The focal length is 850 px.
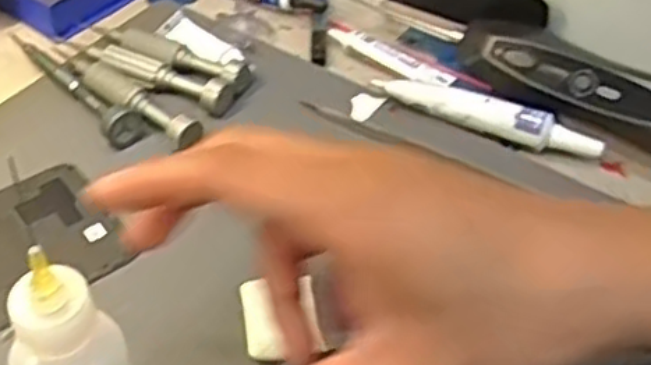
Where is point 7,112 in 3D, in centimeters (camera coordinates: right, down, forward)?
(-15.9, -3.5, 41.0)

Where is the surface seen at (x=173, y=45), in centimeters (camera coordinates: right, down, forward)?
(-7.9, -7.2, 43.5)

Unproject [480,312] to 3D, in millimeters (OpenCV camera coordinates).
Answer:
(39, 33, 221)

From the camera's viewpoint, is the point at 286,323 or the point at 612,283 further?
the point at 286,323

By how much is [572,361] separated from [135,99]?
0.248 metres

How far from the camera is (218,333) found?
322mm

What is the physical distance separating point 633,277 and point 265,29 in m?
0.287

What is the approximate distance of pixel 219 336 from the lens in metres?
0.322

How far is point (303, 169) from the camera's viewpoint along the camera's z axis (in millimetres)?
236

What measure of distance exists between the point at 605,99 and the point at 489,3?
7.8 centimetres

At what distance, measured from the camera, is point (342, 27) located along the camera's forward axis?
0.474 meters

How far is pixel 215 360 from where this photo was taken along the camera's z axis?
1.030 feet

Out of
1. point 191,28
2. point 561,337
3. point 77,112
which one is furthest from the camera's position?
point 191,28

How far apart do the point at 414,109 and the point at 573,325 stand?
20.3 cm

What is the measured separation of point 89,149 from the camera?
0.391 m

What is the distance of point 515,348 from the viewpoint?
222 mm

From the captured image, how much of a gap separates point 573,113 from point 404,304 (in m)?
0.219

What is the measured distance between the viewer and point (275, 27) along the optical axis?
47.7 cm

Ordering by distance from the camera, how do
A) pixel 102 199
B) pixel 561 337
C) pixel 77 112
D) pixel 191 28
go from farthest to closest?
pixel 191 28
pixel 77 112
pixel 102 199
pixel 561 337

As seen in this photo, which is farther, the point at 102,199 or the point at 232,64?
the point at 232,64

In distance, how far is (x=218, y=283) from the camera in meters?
0.337

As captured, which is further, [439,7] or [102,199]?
[439,7]

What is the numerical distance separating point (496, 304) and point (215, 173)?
83 millimetres
